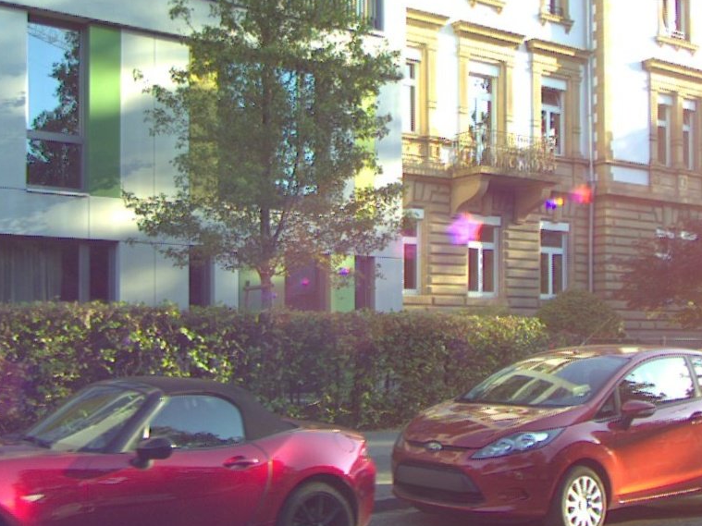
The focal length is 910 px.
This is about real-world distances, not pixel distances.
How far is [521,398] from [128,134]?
428 inches

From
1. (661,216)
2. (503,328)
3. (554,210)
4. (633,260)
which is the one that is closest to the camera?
(503,328)

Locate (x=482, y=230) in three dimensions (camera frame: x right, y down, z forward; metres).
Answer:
(3.32, -0.80, 24.86)

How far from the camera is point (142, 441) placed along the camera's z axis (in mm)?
5079

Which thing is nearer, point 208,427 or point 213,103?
point 208,427

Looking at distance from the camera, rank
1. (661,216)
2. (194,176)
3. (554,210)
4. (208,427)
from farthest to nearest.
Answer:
(661,216)
(554,210)
(194,176)
(208,427)

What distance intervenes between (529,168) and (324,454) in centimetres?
1897

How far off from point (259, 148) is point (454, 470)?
331 inches

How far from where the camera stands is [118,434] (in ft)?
16.4

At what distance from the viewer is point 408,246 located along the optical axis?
23624 millimetres

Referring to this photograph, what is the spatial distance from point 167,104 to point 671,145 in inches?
736

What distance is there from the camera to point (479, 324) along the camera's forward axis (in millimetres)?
15608

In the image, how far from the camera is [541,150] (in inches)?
972

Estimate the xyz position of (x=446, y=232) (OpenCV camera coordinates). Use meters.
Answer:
(2.29, -0.72, 23.77)

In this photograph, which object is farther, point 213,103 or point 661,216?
point 661,216

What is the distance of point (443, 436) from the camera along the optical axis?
728cm

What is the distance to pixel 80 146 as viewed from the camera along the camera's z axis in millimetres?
15777

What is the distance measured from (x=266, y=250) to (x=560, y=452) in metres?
8.76

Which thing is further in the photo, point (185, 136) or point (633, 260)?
point (633, 260)

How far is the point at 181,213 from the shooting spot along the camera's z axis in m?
14.3

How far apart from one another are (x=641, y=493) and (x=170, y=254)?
1020 centimetres

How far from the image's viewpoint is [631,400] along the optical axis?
25.9 ft

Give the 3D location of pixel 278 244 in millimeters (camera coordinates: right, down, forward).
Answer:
(-1232, -297, 15304)
